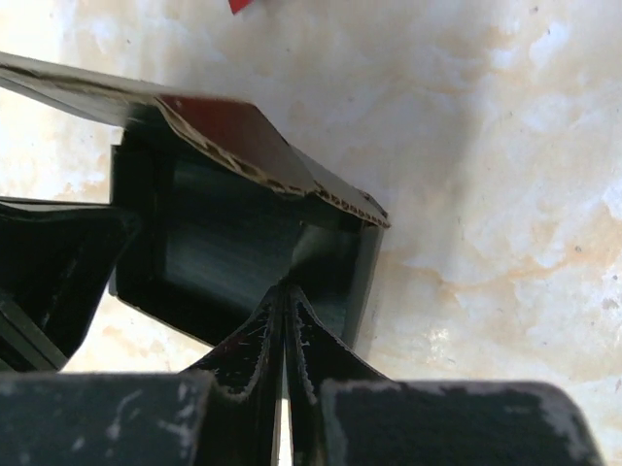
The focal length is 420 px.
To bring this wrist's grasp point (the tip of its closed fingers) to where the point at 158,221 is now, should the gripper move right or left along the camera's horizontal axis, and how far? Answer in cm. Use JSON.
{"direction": "left", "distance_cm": 7.2}

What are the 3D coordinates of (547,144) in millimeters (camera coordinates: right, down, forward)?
(78, -29, 141)

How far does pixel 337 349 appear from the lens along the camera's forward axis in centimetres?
8.9

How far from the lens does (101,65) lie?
0.22 meters

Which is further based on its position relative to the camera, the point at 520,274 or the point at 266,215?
the point at 266,215

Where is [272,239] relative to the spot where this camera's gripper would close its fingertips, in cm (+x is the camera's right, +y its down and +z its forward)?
(-0.9, -1.9, 4.4)

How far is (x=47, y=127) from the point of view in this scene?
25.5 cm

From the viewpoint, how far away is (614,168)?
134 millimetres

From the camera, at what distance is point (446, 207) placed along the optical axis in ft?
0.52

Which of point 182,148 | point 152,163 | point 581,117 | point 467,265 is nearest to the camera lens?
point 581,117

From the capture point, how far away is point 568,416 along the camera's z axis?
32mm

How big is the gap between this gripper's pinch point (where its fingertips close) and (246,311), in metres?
0.07

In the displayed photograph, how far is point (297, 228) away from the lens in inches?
7.27

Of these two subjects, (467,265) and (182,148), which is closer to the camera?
(467,265)

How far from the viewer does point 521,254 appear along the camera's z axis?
0.15 metres

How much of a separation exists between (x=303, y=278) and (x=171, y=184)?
3.44 inches

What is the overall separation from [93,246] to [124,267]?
3.4 cm

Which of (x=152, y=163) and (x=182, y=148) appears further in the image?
(x=152, y=163)

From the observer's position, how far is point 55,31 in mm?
235

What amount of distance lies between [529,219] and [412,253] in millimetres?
43

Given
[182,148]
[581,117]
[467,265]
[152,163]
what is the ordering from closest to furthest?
[581,117] < [467,265] < [182,148] < [152,163]

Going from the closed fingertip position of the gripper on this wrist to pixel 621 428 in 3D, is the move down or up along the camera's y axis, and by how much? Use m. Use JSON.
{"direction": "down", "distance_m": 0.046}

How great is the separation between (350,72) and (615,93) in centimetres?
8.7

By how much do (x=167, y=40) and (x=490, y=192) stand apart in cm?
16.3

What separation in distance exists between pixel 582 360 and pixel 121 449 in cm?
16.3

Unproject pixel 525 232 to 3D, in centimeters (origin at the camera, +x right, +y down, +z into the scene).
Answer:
(7.5, 0.0, 14.8)

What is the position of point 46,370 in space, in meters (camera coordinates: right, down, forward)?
(-0.098, 0.051, 0.151)
